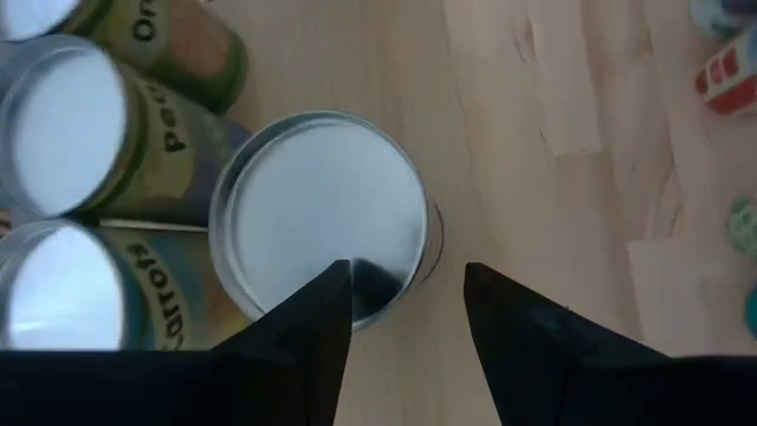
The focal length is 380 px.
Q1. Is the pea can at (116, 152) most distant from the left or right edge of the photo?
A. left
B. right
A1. B

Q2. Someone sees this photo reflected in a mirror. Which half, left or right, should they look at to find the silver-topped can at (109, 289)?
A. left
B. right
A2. B

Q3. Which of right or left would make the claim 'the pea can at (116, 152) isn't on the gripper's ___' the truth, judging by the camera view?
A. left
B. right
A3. B

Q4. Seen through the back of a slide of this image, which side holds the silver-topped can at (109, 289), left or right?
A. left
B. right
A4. B

